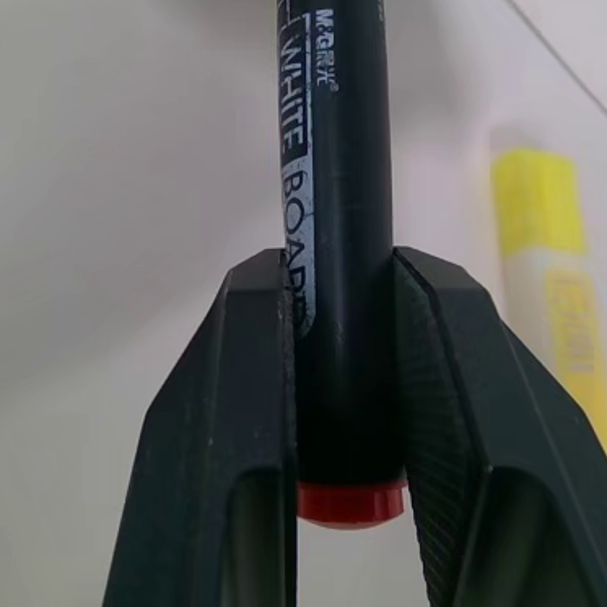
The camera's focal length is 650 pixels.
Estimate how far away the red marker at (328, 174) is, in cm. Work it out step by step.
Physical size ≈ 1.6 cm
Edges: (282, 177), (391, 172)
Apparent size = √((391 − 282)² + (177 − 172)²) = 109 px
Depth = focal length × physical size ÷ apparent size = 650 × 1.6 ÷ 109 = 9.5 cm
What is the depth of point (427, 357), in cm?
7.2
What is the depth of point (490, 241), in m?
0.192
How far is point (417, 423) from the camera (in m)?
0.074
